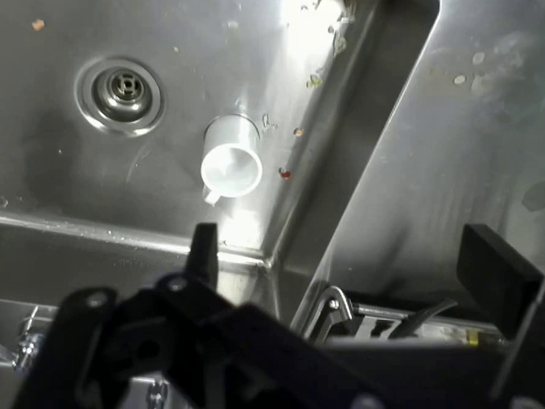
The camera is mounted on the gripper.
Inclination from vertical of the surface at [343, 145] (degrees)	0 deg
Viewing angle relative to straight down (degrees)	35 deg
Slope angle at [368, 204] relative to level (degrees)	0 deg
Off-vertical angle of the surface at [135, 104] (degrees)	87 deg
